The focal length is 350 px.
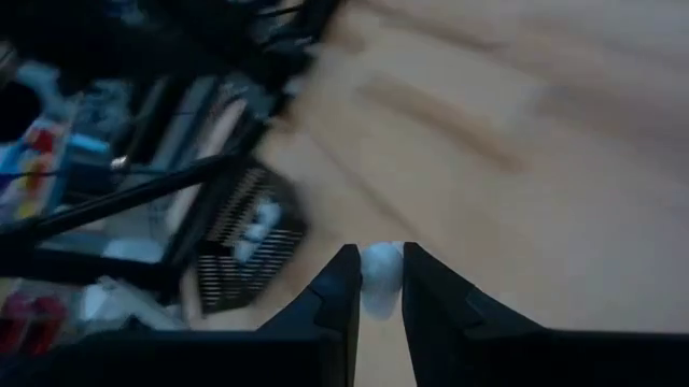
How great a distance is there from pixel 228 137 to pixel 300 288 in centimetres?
30.5

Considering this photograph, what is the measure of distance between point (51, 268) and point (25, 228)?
0.064 metres

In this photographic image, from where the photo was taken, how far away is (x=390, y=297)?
11.1 cm

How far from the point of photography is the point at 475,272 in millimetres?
228

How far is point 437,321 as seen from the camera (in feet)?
0.234

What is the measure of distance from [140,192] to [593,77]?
0.496 meters

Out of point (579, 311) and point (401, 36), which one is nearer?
point (579, 311)

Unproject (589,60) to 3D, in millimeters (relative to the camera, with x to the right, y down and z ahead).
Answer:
(149, -83, 214)

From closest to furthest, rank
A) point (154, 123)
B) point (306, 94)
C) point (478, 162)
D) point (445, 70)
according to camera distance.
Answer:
point (478, 162)
point (445, 70)
point (306, 94)
point (154, 123)

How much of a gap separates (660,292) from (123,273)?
591 mm

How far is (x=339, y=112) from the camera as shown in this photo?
0.383 m

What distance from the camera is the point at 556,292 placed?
0.192 meters

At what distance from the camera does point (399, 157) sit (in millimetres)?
303

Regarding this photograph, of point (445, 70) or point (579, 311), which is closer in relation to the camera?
point (579, 311)

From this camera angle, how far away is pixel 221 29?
0.402 metres

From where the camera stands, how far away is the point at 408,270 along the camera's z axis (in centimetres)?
8.8

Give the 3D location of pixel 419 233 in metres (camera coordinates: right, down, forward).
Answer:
(0.055, 0.029, 0.267)
